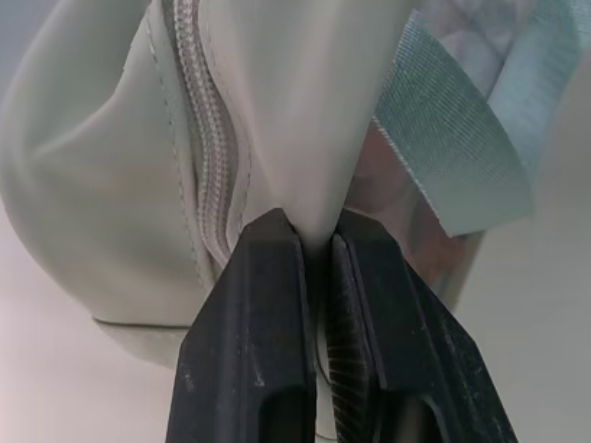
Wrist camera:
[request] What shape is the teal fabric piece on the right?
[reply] It is a flat, wide strip that folds over on itself.
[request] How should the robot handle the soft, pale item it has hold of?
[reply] Grip it firmly but gently so the soft material isn't torn or scratched.
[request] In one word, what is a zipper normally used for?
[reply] Closing
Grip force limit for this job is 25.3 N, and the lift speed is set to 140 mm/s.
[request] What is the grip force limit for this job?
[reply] 25.3 N
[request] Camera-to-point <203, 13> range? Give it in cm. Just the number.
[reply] 9.5
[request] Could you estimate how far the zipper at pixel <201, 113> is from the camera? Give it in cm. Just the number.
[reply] 9.6
